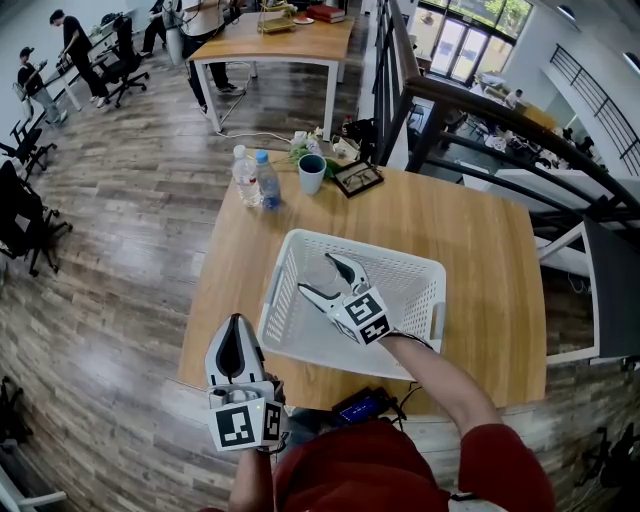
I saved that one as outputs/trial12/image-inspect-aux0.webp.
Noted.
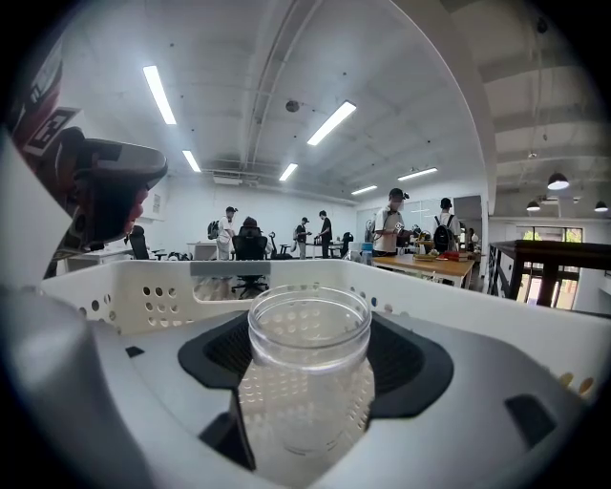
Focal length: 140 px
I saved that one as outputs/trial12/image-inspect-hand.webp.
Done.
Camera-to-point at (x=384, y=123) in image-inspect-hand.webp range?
2.67 m
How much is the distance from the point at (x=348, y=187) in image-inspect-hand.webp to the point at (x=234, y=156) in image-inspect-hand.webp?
5.16 m
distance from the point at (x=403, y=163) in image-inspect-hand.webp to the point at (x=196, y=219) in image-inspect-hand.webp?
7.88 m
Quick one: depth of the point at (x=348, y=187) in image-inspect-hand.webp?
6.71 m
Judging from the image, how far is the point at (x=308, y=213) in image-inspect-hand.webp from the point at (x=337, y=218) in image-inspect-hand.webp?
1.49 m
